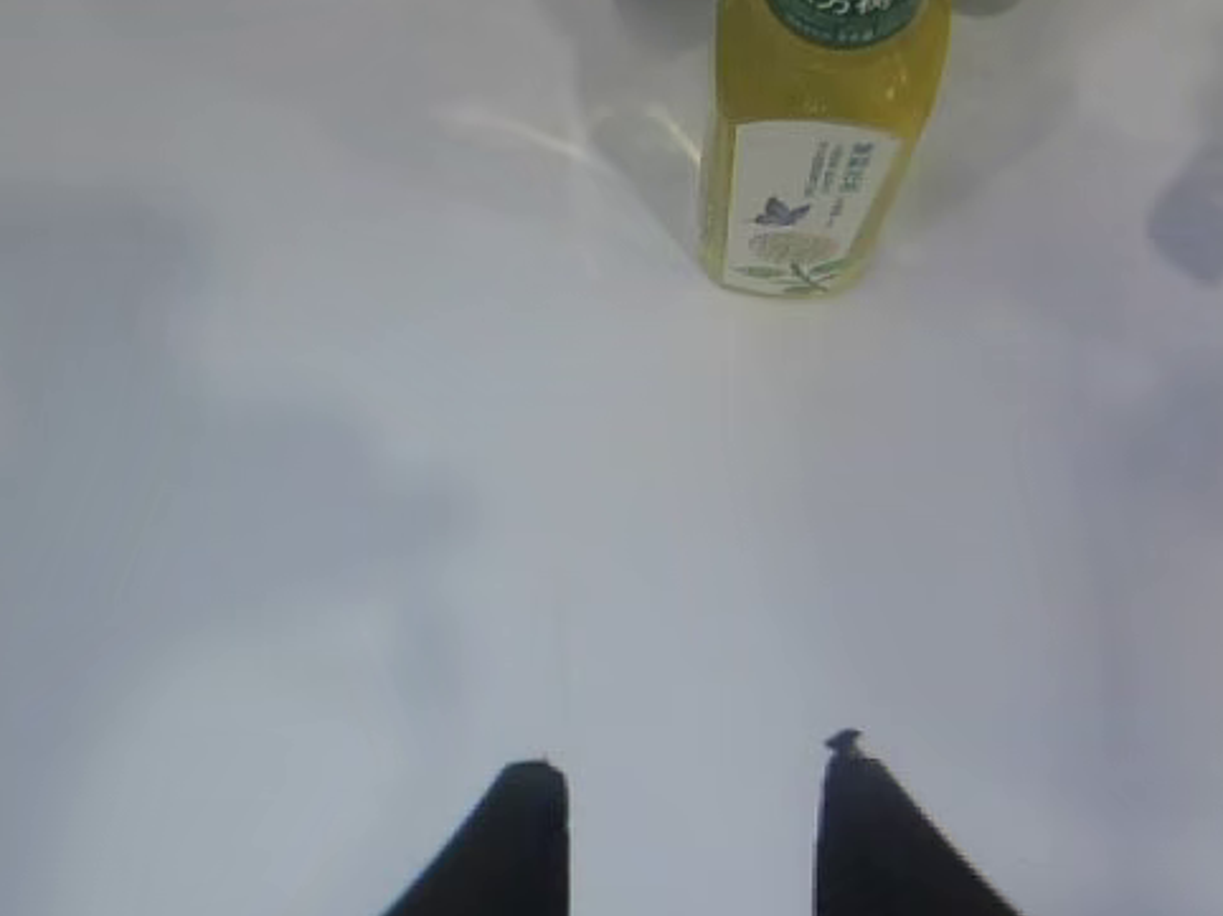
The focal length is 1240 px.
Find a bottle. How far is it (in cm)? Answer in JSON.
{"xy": [833, 41], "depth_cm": 30.5}
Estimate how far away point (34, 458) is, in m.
0.434
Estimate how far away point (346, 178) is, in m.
0.456
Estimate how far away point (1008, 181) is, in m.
0.460
